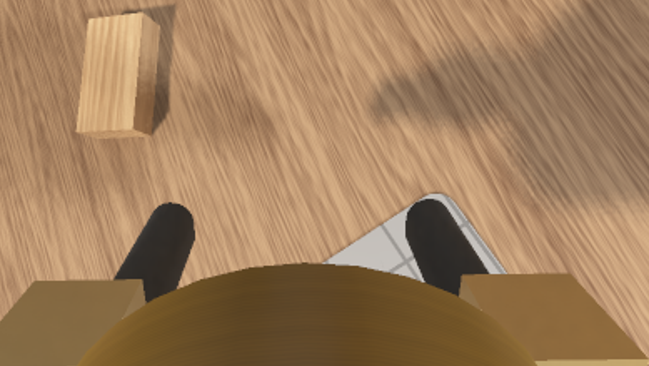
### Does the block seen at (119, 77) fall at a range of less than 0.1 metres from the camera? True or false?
False

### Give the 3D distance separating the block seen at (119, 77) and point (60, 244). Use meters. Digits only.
0.11

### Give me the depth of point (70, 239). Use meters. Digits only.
0.27

